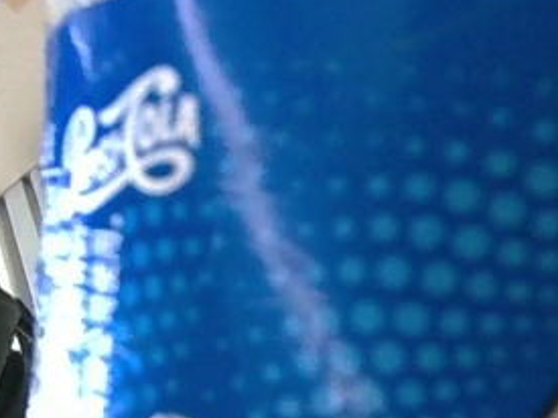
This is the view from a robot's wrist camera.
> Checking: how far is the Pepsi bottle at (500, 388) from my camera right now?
~4.2 centimetres
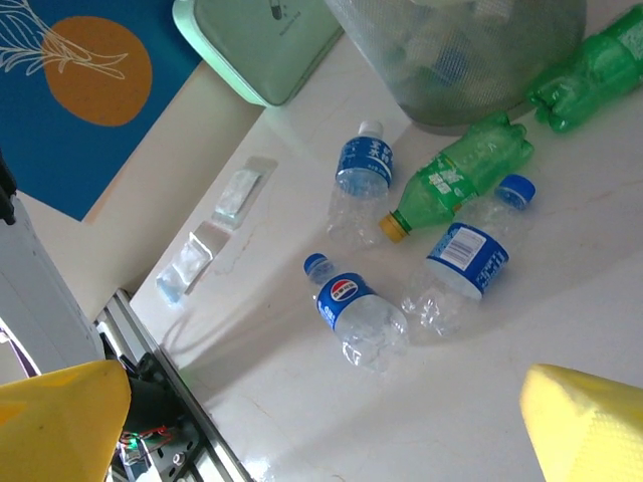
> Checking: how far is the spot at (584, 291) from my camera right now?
~30.9 centimetres
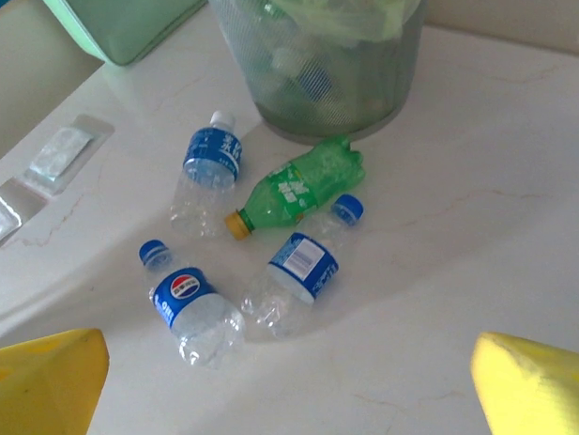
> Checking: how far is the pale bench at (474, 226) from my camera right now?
~37.9 centimetres
